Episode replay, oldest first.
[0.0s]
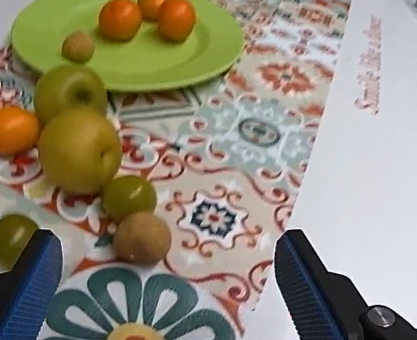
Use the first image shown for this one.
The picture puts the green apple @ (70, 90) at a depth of 0.240 metres.
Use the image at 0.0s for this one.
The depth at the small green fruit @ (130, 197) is 0.216 metres.
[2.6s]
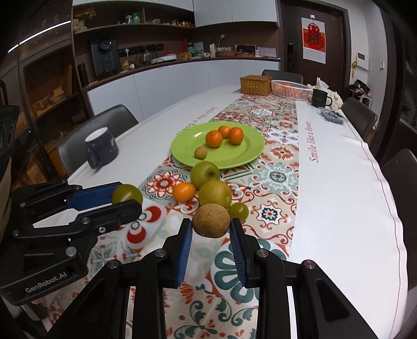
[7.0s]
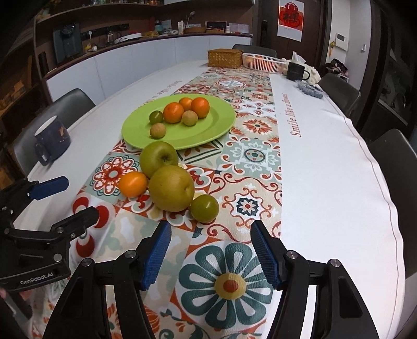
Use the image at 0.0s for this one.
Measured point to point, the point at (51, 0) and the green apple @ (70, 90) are 0.205 metres apart.
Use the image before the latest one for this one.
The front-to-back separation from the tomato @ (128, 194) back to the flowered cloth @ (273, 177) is 0.174 metres.
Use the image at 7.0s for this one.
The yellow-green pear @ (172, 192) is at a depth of 0.151 metres.
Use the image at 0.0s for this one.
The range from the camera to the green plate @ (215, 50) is 0.353 metres.
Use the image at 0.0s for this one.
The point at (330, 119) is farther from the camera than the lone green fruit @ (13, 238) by 0.156 metres.
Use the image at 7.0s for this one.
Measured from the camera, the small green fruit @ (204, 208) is 0.159 metres away.
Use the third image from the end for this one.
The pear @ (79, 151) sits 0.208 metres from the camera.
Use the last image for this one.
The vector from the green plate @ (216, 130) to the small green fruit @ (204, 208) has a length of 0.144 metres.
